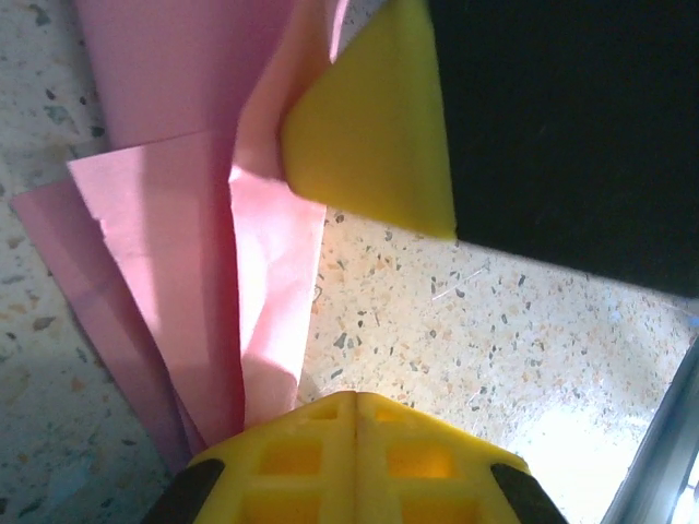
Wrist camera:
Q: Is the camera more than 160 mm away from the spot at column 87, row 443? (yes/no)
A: no
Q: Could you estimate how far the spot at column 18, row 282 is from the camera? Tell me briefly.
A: Estimated at 67 mm.
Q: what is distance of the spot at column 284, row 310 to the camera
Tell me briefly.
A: Close to 90 mm.
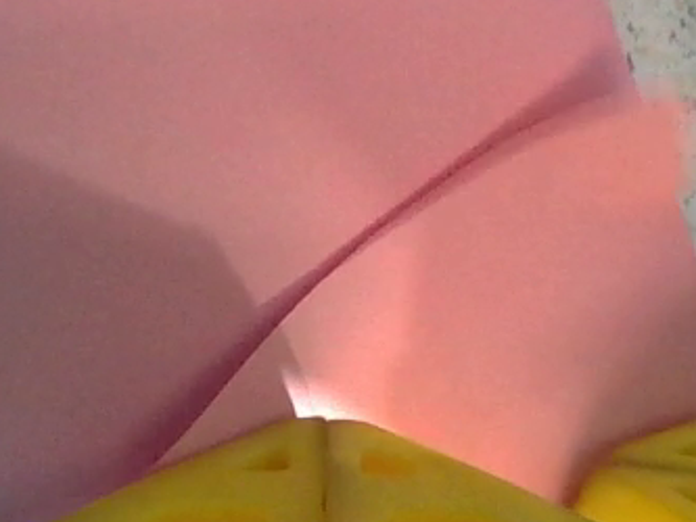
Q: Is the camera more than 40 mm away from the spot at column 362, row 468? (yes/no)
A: yes
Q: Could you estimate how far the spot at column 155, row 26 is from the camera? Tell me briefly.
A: Estimated at 81 mm.
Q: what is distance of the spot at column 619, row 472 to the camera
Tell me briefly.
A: Close to 113 mm.
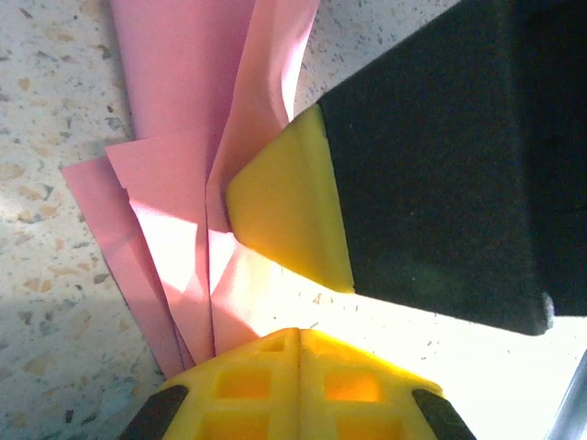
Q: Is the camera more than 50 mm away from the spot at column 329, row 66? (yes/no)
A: yes
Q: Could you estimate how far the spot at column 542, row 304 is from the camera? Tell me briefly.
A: Estimated at 59 mm.
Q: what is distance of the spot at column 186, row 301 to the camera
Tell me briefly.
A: Close to 85 mm.
